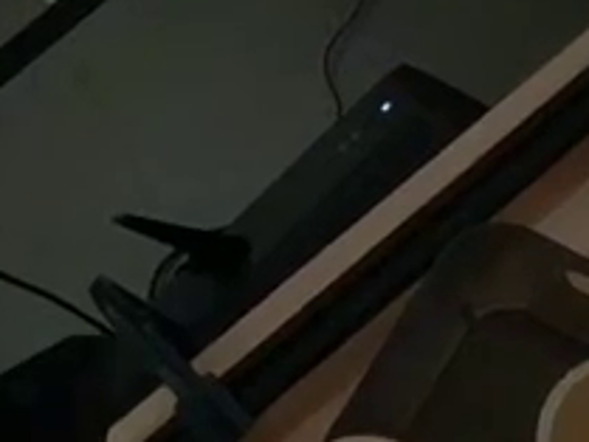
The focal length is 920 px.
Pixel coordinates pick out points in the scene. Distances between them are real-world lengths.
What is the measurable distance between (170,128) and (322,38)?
28.9cm

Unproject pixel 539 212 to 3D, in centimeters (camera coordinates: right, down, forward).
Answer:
(11.3, -0.4, 41.8)

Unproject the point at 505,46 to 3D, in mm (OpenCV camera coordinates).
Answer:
(328, -271, 1412)

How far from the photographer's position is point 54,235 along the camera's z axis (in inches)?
58.25

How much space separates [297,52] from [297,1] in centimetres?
9.9

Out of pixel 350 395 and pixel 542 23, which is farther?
pixel 542 23

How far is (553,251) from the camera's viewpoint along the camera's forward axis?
0.393 metres

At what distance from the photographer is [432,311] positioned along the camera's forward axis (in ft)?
1.321

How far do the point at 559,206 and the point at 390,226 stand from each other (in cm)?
7.8

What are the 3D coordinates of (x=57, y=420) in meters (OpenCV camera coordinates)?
(-0.023, 0.019, 0.088)

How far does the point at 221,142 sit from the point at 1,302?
433 millimetres

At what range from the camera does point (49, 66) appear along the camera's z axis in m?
1.604

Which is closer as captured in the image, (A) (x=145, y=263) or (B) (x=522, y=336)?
(B) (x=522, y=336)

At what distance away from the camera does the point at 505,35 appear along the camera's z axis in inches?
55.88

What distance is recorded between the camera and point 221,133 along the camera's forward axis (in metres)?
1.472

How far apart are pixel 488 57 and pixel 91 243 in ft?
2.261

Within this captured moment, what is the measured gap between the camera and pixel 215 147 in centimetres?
146.6

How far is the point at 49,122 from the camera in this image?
156.1 centimetres

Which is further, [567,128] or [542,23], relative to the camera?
[542,23]

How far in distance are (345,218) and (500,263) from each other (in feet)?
1.354

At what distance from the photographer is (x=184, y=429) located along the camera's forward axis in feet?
1.342
